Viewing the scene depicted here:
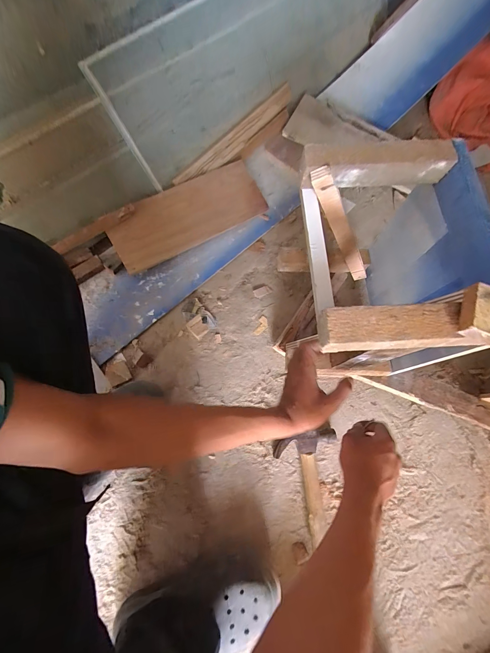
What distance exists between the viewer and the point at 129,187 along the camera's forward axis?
644mm

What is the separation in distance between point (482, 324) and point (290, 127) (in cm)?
79.1

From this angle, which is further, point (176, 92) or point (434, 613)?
point (176, 92)

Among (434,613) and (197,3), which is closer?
(434,613)

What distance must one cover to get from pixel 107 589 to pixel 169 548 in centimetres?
11.7

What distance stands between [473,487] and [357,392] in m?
0.28

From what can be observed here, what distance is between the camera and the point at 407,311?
29.2 cm

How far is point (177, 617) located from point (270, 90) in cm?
118.9

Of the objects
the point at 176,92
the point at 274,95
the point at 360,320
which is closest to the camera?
the point at 360,320

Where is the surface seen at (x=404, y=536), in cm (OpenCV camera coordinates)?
(30.3, 39.9, 52.4)

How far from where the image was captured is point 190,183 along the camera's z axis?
2.204 feet

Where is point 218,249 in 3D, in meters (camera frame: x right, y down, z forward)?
(-0.065, -0.188, 0.678)

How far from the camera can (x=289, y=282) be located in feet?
2.22

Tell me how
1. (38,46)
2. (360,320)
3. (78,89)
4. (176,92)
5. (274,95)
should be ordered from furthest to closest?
(274,95)
(176,92)
(78,89)
(38,46)
(360,320)

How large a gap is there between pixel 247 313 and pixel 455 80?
1069mm

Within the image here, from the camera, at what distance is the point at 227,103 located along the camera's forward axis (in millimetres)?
713

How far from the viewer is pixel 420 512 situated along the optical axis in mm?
538

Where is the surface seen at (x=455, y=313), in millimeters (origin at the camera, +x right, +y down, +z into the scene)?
(223, -14, 292)

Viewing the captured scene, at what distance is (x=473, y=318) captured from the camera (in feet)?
0.87

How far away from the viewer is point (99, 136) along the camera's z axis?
58.2 centimetres

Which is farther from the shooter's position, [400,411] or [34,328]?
[400,411]

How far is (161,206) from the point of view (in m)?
0.63

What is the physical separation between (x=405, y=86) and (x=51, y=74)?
0.95 m
